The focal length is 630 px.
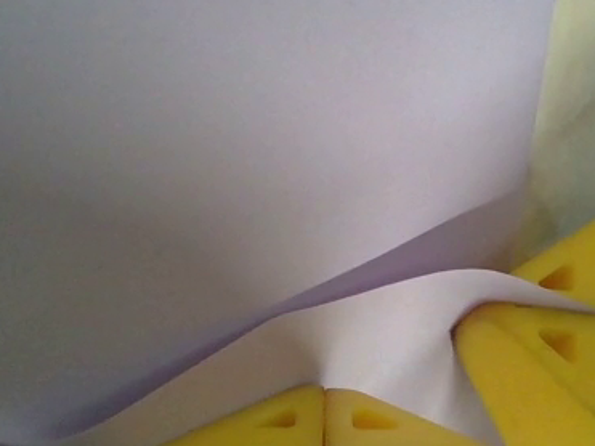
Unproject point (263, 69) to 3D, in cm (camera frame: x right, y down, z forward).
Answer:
(-0.4, -1.7, 6.9)

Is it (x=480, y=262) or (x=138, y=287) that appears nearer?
(x=138, y=287)

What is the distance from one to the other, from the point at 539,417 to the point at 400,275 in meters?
0.033

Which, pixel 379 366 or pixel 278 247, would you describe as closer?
pixel 278 247

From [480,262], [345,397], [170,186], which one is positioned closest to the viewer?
[170,186]

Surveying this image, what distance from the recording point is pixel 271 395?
0.086m

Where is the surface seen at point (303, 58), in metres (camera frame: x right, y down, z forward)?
(0.001, -0.019, 0.072)

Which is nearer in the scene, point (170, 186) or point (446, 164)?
point (170, 186)

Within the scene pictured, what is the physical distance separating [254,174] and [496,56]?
0.167 ft

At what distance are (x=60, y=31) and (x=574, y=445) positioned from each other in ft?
0.303

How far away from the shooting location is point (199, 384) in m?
0.076

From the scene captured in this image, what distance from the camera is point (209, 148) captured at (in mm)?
67

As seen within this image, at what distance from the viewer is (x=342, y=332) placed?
3.64 inches

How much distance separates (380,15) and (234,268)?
1.44 inches

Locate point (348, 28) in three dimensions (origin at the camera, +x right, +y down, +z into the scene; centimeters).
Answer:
(0.6, -2.4, 7.6)

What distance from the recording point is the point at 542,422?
0.334 ft

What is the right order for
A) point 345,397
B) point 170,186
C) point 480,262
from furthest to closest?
1. point 480,262
2. point 345,397
3. point 170,186

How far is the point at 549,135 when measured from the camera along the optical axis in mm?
122

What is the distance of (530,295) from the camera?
107 mm

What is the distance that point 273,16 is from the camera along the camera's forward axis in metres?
0.067

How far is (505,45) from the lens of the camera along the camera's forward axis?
10.1 cm

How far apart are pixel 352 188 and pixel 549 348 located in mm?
44

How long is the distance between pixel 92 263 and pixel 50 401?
0.015 m
